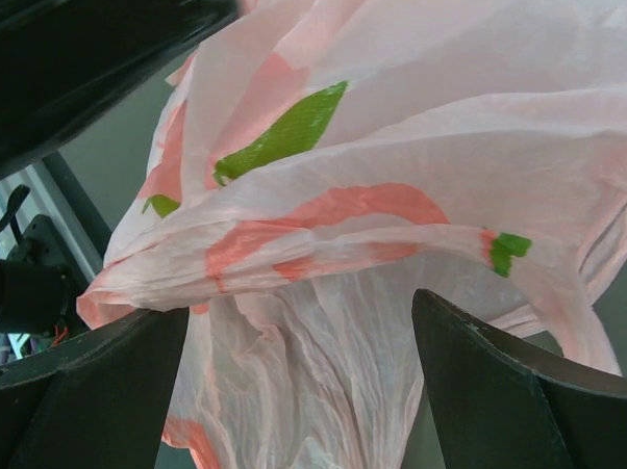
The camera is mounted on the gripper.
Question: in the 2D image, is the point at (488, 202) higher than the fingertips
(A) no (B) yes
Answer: B

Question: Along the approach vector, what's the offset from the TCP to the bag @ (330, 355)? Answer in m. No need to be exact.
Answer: 0.02 m.

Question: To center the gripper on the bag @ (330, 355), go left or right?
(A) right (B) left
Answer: A

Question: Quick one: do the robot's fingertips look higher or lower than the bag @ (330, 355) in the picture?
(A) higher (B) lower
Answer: A

